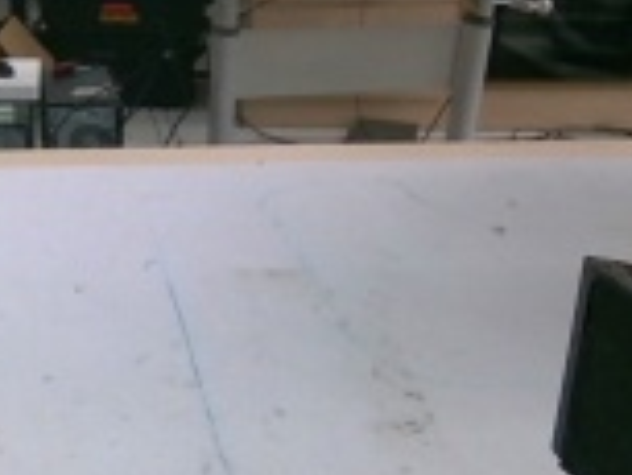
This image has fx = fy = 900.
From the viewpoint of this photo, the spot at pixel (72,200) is 15.6 in away.
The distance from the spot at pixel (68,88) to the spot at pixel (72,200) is 56.3 in.
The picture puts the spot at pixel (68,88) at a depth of 68.7 in.
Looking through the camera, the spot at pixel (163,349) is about 11.3 in away.
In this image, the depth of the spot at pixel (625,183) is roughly 18.4 in.
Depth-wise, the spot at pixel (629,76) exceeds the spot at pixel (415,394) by 106.0 in.
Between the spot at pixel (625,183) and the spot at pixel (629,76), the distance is 104.7 in.
